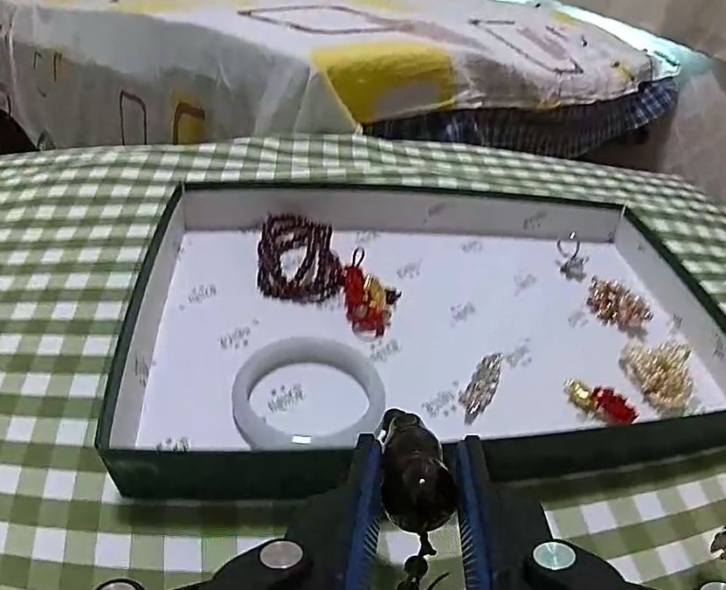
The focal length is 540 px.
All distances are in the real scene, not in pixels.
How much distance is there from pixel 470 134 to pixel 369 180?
0.36 metres

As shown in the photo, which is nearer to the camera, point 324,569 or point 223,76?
point 324,569

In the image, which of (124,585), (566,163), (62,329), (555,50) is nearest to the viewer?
(124,585)

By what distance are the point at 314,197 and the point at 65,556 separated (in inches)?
10.27

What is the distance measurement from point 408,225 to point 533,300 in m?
0.10

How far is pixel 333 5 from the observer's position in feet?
2.85

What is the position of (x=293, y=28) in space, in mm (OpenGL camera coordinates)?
(-98, 351, -647)

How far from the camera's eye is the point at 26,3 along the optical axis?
1170mm

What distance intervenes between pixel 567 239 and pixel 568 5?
156.1 centimetres

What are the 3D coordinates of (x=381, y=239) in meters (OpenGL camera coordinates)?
(0.012, 0.037, -0.363)

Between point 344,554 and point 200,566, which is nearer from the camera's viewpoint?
point 344,554

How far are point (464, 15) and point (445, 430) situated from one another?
1.08 meters

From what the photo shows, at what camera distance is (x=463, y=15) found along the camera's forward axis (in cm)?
105.6

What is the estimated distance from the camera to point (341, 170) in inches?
17.24

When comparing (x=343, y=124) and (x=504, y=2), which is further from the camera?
(x=504, y=2)

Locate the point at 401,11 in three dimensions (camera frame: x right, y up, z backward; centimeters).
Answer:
(6.2, 54.3, -93.0)

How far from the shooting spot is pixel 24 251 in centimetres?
32.3

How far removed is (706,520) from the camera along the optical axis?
0.659 ft

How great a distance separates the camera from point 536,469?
21.5 cm

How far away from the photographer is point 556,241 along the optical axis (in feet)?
1.28

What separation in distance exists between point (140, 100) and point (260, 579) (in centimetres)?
83.1

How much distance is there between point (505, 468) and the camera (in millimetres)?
209

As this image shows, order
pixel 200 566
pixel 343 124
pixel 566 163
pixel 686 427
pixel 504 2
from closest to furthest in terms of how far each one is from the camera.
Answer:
pixel 200 566, pixel 686 427, pixel 343 124, pixel 566 163, pixel 504 2
